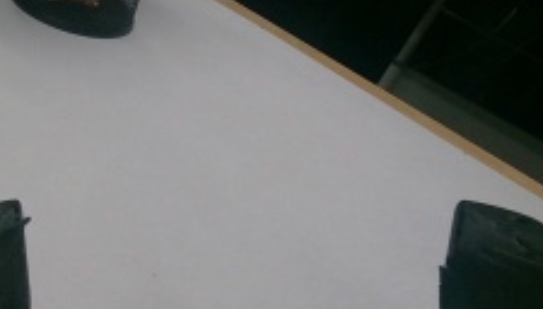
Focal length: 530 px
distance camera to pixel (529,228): 8.9 cm
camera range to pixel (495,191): 40.2 cm
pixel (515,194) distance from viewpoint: 41.7 cm
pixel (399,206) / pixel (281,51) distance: 19.0 cm
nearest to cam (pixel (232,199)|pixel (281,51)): pixel (232,199)
